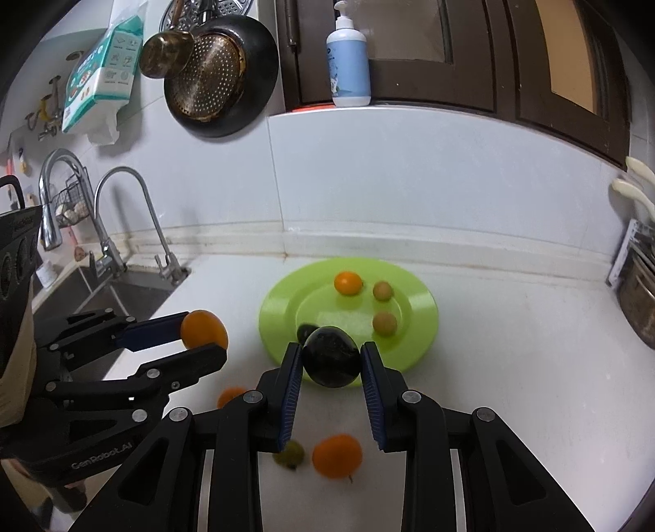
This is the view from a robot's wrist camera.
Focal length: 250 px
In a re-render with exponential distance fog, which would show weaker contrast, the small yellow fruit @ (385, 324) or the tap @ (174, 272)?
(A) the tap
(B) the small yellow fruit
A
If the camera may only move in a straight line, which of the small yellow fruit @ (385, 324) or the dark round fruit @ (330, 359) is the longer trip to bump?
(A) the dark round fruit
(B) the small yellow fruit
B
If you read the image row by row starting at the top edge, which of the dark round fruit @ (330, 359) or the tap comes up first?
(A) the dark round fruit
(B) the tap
B
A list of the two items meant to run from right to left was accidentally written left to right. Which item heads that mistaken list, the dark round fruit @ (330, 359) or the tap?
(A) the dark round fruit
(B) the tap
B
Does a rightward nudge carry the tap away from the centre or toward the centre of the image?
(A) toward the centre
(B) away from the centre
A
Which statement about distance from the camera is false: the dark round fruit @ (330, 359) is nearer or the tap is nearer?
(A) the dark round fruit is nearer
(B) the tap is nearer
B
